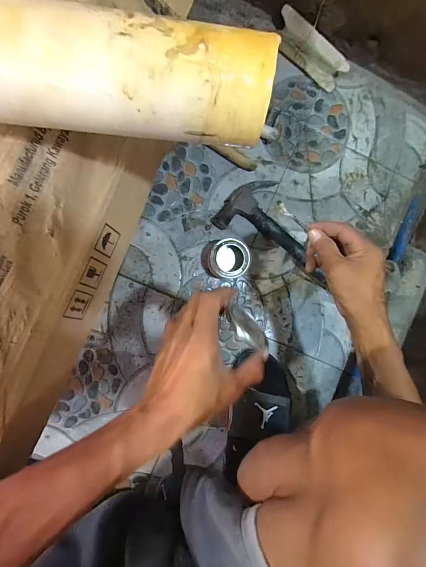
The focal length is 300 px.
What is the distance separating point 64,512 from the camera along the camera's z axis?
0.186 m

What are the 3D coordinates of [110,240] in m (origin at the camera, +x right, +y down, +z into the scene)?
(-0.090, -0.037, 0.262)

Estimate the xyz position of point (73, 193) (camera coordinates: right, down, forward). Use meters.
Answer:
(-0.102, -0.065, 0.219)

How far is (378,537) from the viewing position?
0.124 metres

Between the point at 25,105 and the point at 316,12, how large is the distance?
0.585 meters

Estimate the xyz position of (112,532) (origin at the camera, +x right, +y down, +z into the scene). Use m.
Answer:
(-0.105, 0.261, 0.306)

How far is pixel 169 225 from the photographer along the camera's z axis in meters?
0.549

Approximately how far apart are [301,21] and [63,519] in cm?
74.1

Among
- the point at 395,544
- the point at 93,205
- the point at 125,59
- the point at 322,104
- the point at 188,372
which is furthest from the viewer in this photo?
the point at 322,104

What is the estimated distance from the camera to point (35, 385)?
0.230 m

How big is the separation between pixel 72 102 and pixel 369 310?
338mm

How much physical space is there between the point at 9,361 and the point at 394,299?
2.040 feet

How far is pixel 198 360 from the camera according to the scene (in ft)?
0.872

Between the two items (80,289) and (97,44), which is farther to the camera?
(80,289)

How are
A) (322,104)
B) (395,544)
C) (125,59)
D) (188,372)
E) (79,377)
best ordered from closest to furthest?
(395,544) → (125,59) → (188,372) → (79,377) → (322,104)

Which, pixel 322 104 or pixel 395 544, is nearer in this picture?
pixel 395 544

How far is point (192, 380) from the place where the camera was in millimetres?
261

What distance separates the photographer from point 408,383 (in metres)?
0.334

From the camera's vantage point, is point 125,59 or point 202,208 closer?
point 125,59

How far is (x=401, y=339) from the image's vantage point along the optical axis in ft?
1.929

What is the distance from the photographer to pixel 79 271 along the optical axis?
236mm

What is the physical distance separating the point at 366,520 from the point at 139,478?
521 millimetres

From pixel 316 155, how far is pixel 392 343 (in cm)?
40.0
